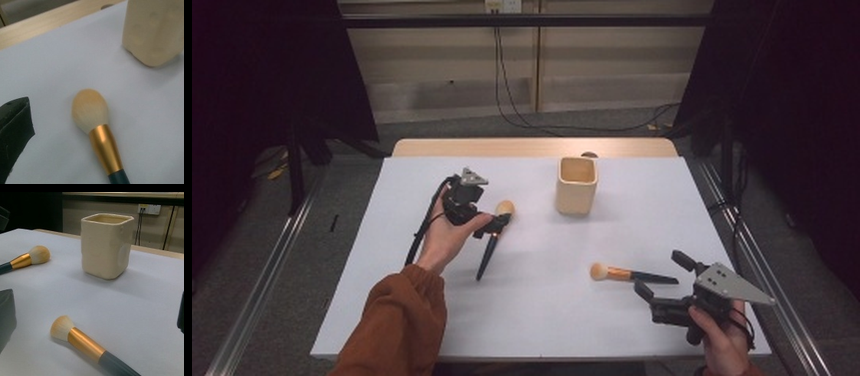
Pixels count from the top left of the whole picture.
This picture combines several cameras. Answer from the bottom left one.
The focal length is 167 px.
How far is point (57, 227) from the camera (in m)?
1.450
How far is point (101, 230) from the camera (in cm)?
28.0
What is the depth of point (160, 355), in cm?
18.8
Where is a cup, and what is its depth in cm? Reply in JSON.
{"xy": [107, 245], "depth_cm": 28.7}
